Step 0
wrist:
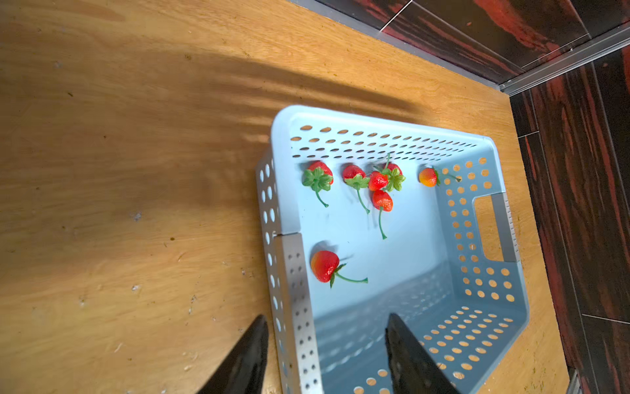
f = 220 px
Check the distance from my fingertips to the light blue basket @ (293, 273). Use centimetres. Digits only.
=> 2.5
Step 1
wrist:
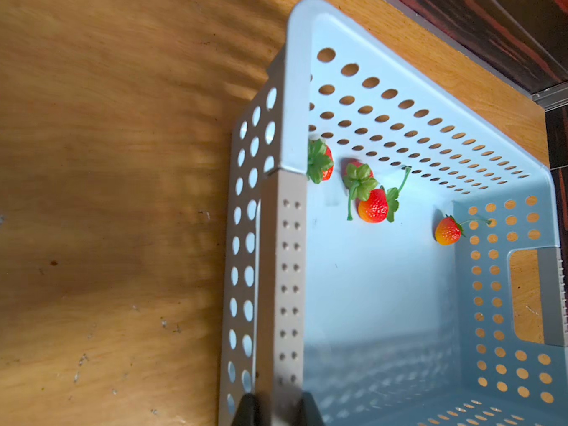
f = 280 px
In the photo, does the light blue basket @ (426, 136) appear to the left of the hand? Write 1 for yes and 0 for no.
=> 0
